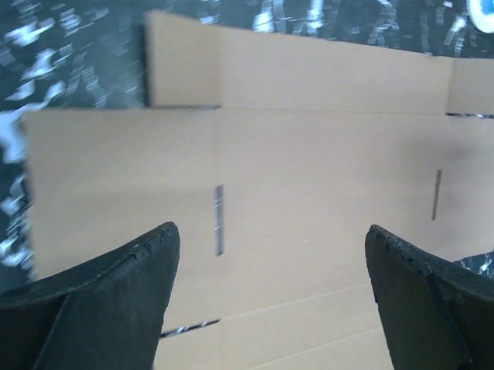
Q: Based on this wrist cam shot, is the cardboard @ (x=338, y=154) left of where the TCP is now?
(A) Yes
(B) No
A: B
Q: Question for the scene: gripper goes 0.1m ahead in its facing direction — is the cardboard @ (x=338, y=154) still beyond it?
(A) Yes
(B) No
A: A
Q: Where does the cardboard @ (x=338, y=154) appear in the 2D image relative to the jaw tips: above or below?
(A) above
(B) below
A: A
